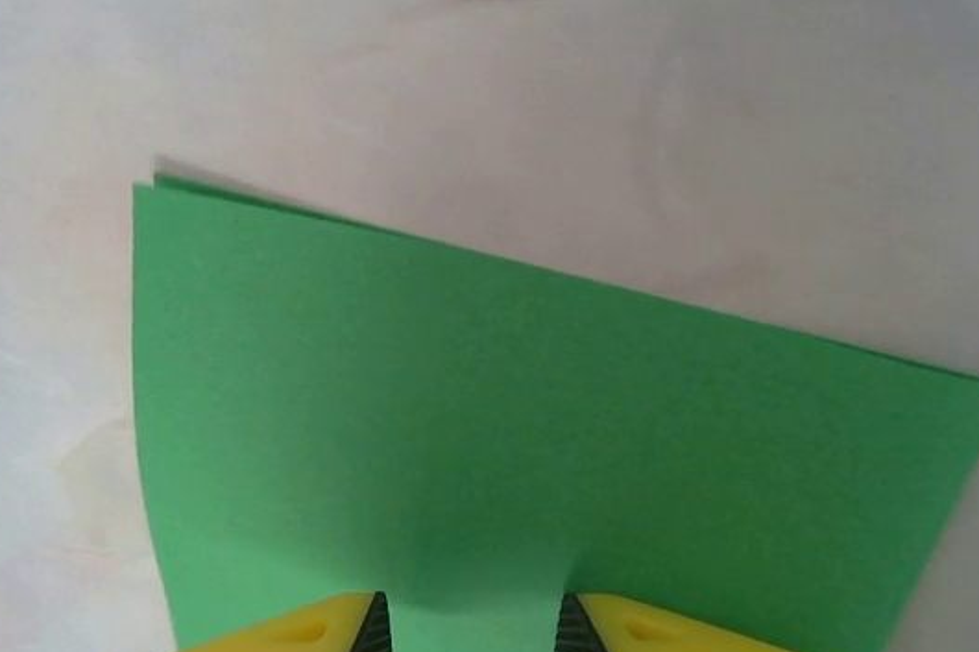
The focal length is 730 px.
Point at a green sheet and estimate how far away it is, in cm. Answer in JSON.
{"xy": [468, 434], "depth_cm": 8.9}
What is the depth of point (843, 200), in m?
0.065
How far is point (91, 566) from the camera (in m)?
0.132
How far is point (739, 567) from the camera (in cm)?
8.1
